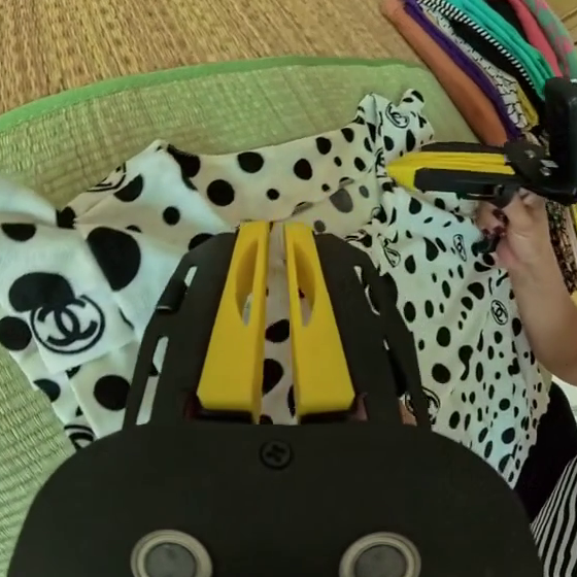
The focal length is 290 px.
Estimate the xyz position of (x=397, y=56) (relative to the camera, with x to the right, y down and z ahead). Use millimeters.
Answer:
(246, -488, 467)

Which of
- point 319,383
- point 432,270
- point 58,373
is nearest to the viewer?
point 319,383

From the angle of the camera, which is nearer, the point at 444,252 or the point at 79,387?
the point at 79,387

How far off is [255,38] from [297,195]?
8.77 inches

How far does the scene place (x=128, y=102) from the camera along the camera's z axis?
7.31 inches

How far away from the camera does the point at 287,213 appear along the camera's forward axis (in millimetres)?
253

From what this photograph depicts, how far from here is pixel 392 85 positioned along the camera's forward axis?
1.352 feet

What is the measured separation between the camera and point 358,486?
0.05m

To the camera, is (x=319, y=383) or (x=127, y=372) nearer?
(x=319, y=383)

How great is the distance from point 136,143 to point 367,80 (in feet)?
1.24

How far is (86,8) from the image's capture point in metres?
0.16

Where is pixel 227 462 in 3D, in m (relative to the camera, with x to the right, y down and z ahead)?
(-0.012, 0.035, 0.052)

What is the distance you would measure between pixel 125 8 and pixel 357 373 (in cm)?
38.5

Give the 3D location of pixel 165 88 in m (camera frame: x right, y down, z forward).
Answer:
(-0.112, -0.176, 0.204)

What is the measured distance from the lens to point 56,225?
0.13 metres

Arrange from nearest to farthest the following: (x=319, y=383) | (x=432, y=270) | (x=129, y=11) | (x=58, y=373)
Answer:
1. (x=319, y=383)
2. (x=58, y=373)
3. (x=129, y=11)
4. (x=432, y=270)

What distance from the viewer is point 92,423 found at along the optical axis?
0.14 metres

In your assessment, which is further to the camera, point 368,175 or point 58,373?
point 368,175

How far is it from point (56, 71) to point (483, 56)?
0.82 m

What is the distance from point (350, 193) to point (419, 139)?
0.19m

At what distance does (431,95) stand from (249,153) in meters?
0.53

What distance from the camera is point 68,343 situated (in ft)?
0.47

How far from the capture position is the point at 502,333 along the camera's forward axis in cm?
43.6
